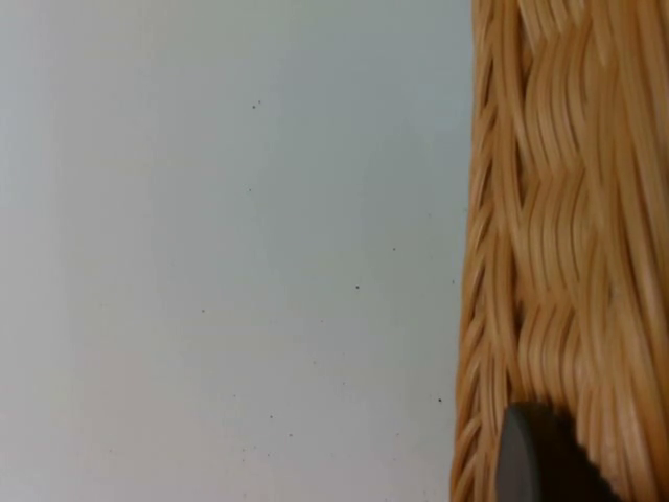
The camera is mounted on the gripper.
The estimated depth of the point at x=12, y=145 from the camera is 0.219m.
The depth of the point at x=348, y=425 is 0.239m.
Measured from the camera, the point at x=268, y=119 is 0.251m away.
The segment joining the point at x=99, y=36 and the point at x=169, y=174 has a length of 0.056m.
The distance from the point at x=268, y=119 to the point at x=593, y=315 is 0.174m.
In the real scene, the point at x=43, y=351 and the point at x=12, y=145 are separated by 0.070m, point to point.
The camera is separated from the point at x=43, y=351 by 0.212m.
